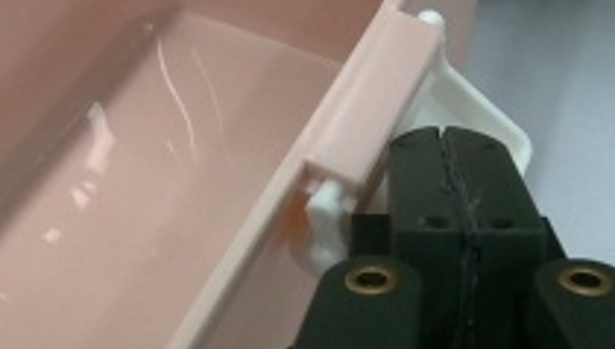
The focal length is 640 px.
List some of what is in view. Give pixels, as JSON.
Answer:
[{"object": "white latch", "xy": [499, 121]}]

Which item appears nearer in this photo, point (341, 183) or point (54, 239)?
point (341, 183)

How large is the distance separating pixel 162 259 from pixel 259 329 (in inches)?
5.53

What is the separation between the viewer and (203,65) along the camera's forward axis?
273mm

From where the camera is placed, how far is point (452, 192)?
0.086m

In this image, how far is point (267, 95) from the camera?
10.32 inches

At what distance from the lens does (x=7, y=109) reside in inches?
9.86

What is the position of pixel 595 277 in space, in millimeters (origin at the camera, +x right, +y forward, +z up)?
(35, 73, -12)

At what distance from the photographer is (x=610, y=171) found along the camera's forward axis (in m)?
0.228

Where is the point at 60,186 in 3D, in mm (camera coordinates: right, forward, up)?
(-88, 246, -5)

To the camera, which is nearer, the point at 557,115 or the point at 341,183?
the point at 341,183

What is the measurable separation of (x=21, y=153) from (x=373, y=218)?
202mm

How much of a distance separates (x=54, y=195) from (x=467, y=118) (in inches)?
7.17

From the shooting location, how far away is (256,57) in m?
0.274

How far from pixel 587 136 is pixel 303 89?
0.377 feet

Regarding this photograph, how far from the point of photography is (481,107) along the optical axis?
104mm

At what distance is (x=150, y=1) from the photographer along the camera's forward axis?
0.931 ft

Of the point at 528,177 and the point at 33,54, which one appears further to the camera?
the point at 33,54
